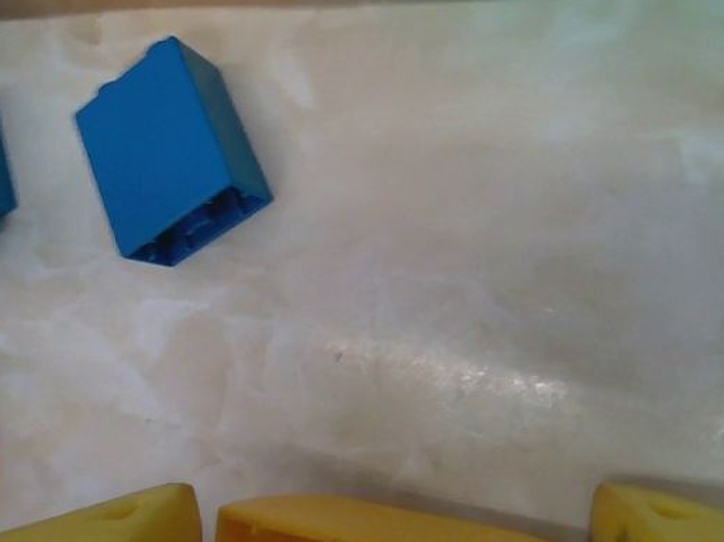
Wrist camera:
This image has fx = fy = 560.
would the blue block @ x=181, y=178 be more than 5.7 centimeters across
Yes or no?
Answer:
No.
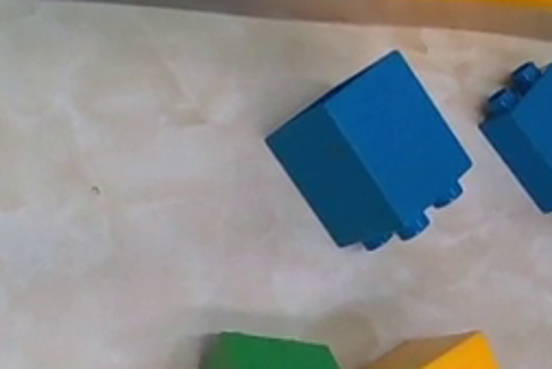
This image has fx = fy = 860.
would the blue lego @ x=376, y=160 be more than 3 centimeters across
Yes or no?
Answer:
Yes.
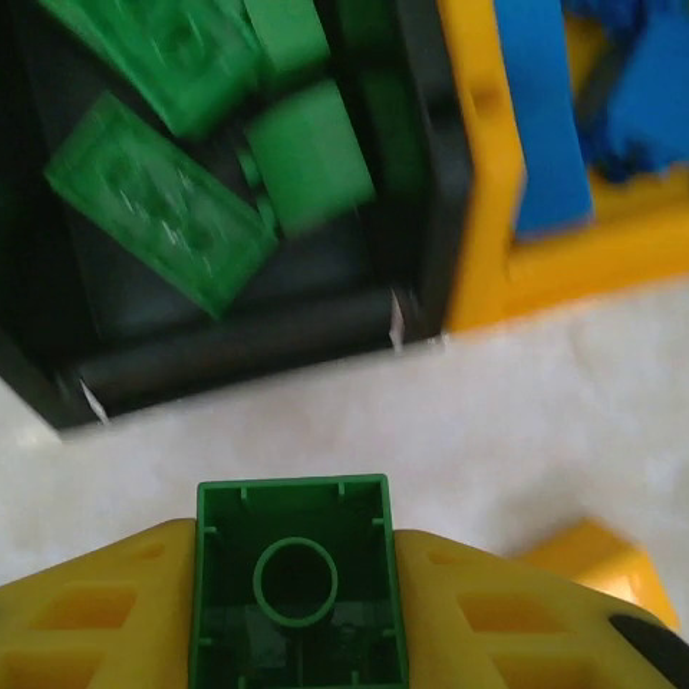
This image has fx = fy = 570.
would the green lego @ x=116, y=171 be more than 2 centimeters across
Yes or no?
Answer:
Yes.
